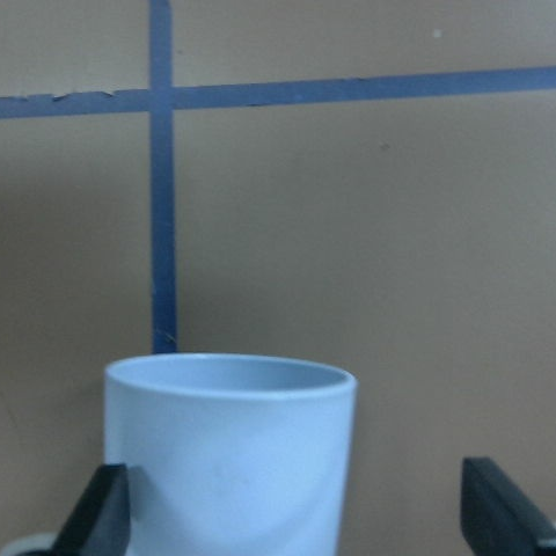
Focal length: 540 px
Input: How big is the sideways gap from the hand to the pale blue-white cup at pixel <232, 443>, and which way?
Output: Left 1.7 cm.
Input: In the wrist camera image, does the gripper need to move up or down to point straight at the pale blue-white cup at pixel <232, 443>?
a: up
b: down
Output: a
